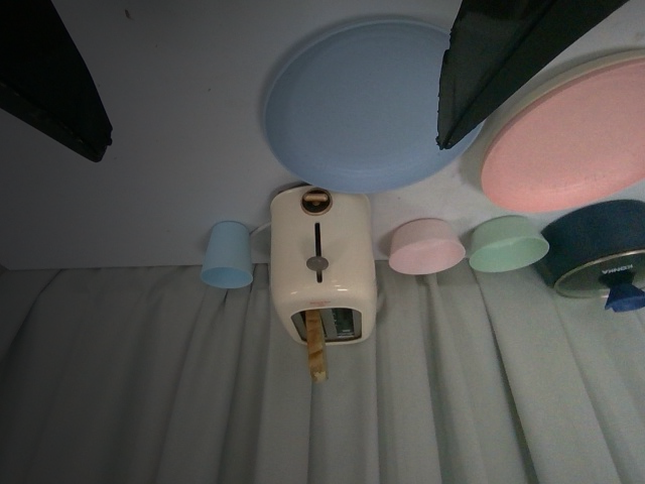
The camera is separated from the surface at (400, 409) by 584mm.
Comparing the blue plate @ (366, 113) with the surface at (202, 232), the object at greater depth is the surface at (202, 232).
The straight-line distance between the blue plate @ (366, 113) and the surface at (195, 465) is 501mm.
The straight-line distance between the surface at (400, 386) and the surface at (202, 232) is 389mm.
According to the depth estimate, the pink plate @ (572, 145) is 481mm from the camera.
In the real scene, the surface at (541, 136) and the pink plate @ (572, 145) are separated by 50mm, point to point.
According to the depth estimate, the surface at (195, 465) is 534mm from the camera.
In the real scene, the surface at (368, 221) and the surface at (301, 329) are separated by 185mm, point to point.
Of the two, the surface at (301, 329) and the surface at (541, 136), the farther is the surface at (301, 329).
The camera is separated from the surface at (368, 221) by 525mm.
